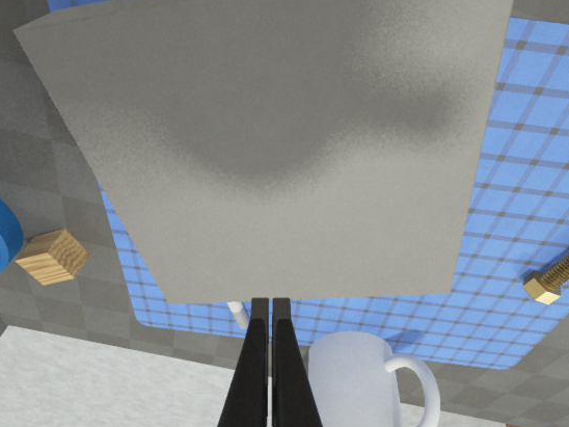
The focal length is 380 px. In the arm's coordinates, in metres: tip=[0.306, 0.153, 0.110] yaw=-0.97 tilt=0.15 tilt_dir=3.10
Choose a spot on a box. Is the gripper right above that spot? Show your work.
Box: at (281, 132)
Where the gripper would land: (288, 162)
Offset right in the image ~ -0.003 m
Offset up in the image ~ 0.014 m
Image right, in the arm's axes = (cos(yaw), sin(yaw)) = (cos(-0.97), sin(-0.97)) = (0.565, -0.825)
Image up, in the arm's axes = (-sin(yaw), cos(yaw)) = (0.825, 0.565)
Move = offset right * image right + offset up * image up = -0.003 * (0.565, -0.825) + 0.014 * (0.825, 0.565) = (0.010, 0.010) m
Goal = tip + move = (0.306, 0.153) + (0.010, 0.010) = (0.316, 0.163) m
Length of the move = sqrt(0.010**2 + 0.010**2) = 0.014 m
Lined up (within 0.02 m)? 0.014 < 0.02, so yes
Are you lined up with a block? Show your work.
Block: at (53, 257)
Where the gripper would land: (288, 162)
Offset right in the image ~ -0.152 m
Offset up in the image ~ -0.091 m
Image right, in the arm's axes = (cos(yaw), sin(yaw)) = (cos(-0.97), sin(-0.97)) = (0.565, -0.825)
Image up, in the arm's axes = (-sin(yaw), cos(yaw)) = (0.825, 0.565)
Move = offset right * image right + offset up * image up = -0.152 * (0.565, -0.825) + (-0.091) * (0.825, 0.565) = (-0.161, 0.074) m
Goal = tip + move = (0.306, 0.153) + (-0.161, 0.074) = (0.145, 0.227) m
Length of the move = sqrt((-0.161)**2 + 0.074**2) = 0.177 m
Lined up (within 0.02 m)? 0.177 >= 0.02, so no
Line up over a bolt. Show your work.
Bolt: at (566, 268)
Where the gripper would land: (288, 162)
Offset right in the image ~ 0.174 m
Offset up in the image ~ -0.075 m
Image right, in the arm's axes = (cos(yaw), sin(yaw)) = (cos(-0.97), sin(-0.97)) = (0.565, -0.825)
Image up, in the arm's axes = (-sin(yaw), cos(yaw)) = (0.825, 0.565)
Move = offset right * image right + offset up * image up = 0.174 * (0.565, -0.825) + (-0.075) * (0.825, 0.565) = (0.036, -0.186) m
Goal = tip + move = (0.306, 0.153) + (0.036, -0.186) = (0.342, -0.033) m
Length of the move = sqrt(0.036**2 + (-0.186)**2) = 0.189 m
Lined up before the move (within 0.02 m)? 0.189 >= 0.02, so no
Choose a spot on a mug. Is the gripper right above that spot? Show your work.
Mug: at (368, 408)
Where the gripper would land: (288, 162)
Offset right in the image ~ 0.066 m
Offset up in the image ~ -0.179 m
Image right, in the arm's axes = (cos(yaw), sin(yaw)) = (cos(-0.97), sin(-0.97)) = (0.565, -0.825)
Image up, in the arm's axes = (-sin(yaw), cos(yaw)) = (0.825, 0.565)
Move = offset right * image right + offset up * image up = 0.066 * (0.565, -0.825) + (-0.179) * (0.825, 0.565) = (-0.110, -0.156) m
Goal = tip + move = (0.306, 0.153) + (-0.110, -0.156) = (0.196, -0.003) m
Length of the move = sqrt((-0.110)**2 + (-0.156)**2) = 0.191 m
Lined up (within 0.02 m)? 0.191 >= 0.02, so no
